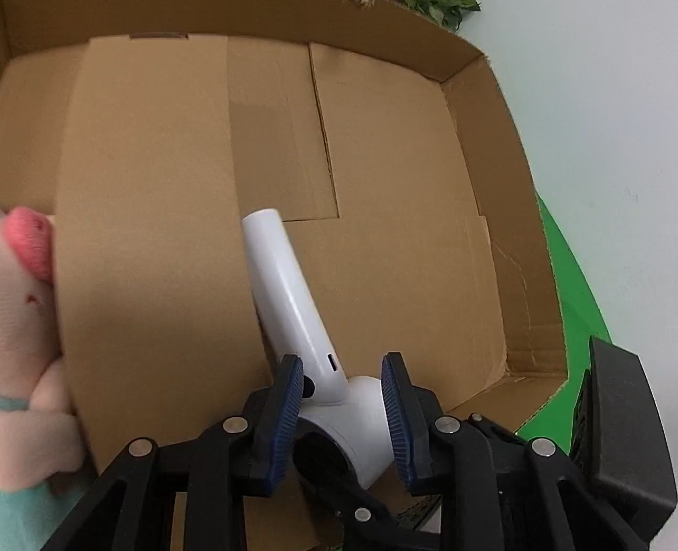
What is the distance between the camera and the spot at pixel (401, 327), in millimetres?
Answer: roughly 238 millimetres
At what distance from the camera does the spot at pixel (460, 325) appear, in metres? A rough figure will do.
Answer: roughly 0.27 metres
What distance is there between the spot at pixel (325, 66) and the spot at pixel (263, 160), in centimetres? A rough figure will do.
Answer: roughly 12 centimetres
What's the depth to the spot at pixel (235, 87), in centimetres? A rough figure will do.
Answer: roughly 20 centimetres
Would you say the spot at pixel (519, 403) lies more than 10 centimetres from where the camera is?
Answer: yes
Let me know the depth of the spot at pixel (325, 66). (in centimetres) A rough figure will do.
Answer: roughly 24 centimetres
